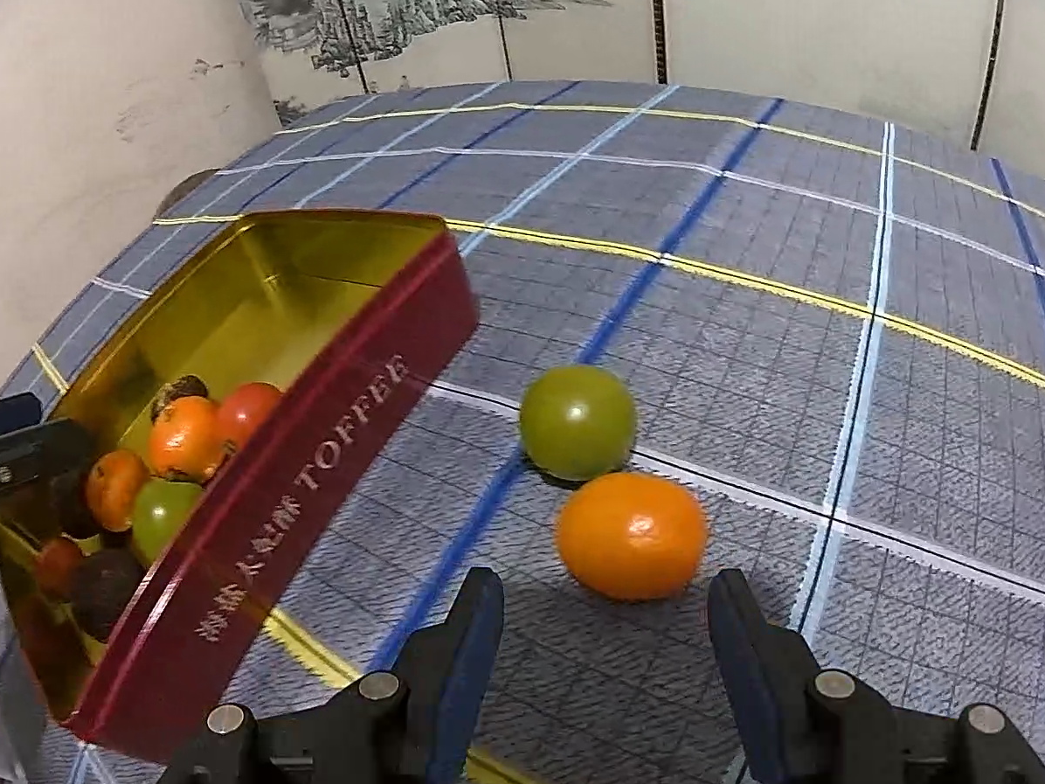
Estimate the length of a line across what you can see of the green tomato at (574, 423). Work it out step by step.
Real size: about 3.5 cm
Endpoints: (518, 420), (637, 427)
Size in the image = sqrt((637 - 518)^2 + (427 - 420)^2) = 119 px
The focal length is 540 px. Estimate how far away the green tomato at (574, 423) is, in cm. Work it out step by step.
Distance = focal length * real size / size in the image = 540 * 3.5 / 119 = 15.9 cm
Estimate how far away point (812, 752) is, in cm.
6.4
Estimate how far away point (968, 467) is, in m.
0.162
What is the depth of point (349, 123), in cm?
49.3
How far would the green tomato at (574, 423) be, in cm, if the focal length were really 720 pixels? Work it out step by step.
Distance = focal length * real size / size in the image = 720 * 3.5 / 119 = 21.2 cm
